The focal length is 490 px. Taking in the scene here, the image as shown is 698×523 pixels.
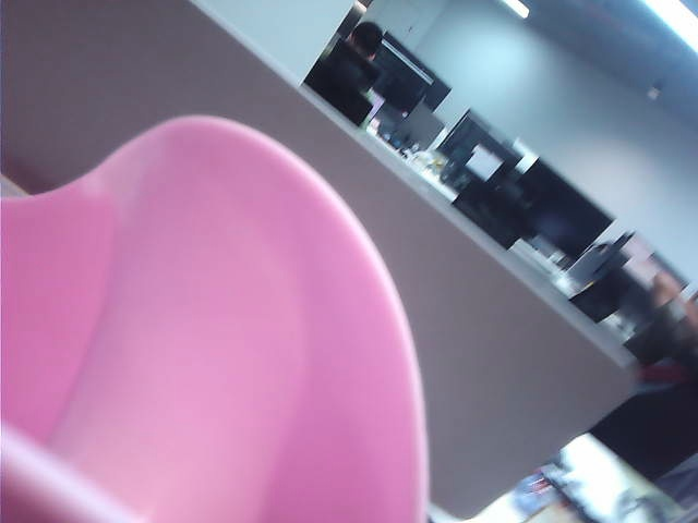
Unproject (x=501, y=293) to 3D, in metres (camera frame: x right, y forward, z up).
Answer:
(0.171, 0.581, -0.040)

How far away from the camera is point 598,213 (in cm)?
311.2

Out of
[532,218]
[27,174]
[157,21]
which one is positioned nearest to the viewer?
[157,21]

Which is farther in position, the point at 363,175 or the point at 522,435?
the point at 522,435

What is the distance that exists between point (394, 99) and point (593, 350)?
3.117 m

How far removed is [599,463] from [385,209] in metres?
1.100

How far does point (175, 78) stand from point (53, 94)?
148 millimetres

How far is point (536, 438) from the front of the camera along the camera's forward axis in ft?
2.138

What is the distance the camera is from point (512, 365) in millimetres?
617

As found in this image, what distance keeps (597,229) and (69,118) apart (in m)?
3.149

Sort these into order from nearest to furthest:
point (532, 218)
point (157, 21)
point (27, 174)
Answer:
1. point (157, 21)
2. point (27, 174)
3. point (532, 218)

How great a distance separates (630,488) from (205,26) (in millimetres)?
1436

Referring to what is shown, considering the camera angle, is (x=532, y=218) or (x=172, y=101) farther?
(x=532, y=218)

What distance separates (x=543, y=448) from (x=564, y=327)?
0.597 ft

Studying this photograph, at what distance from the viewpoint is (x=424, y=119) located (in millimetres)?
3555

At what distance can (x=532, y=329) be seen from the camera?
59.4 cm

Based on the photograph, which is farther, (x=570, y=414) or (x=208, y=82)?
(x=570, y=414)

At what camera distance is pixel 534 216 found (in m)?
3.227

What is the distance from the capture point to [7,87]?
0.568m

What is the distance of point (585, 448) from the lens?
1.295m

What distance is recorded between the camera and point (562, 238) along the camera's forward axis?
3.187 meters

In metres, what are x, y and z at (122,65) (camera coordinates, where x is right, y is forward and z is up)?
(-0.254, 0.544, 0.212)

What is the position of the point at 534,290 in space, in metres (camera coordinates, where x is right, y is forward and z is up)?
(0.208, 0.576, -0.035)
